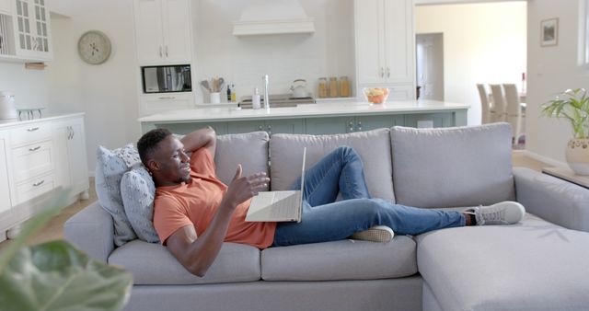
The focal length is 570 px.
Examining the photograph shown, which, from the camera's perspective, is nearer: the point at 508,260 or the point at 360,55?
the point at 508,260

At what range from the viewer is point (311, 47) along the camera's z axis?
23.9ft

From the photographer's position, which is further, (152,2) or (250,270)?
(152,2)

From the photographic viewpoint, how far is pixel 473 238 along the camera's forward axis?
2.25 meters

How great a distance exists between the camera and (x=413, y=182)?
2914mm

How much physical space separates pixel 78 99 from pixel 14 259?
7.36m

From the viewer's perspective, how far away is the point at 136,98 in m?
7.20

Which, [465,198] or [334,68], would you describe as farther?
[334,68]

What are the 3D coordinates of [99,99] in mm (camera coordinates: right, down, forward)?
(-2456, -703, 7195)

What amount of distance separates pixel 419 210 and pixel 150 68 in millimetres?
5080

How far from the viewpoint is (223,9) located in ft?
23.7

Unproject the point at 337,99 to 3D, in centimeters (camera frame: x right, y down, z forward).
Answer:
(52, -68, 694)

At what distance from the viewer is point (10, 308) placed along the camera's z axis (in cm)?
31

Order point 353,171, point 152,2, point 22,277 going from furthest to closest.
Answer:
point 152,2
point 353,171
point 22,277

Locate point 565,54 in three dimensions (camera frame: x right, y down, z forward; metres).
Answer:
(2.86, -1.06, 6.01)

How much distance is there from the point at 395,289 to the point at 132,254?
1087 millimetres

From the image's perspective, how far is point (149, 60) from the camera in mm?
6785

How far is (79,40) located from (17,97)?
1.59 m

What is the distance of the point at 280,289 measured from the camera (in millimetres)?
2326

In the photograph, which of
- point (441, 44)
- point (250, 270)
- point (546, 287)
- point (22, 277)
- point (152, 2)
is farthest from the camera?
point (441, 44)

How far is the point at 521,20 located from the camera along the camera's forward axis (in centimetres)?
996

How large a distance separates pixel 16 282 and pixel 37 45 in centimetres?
587

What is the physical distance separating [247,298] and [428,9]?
8.71 meters
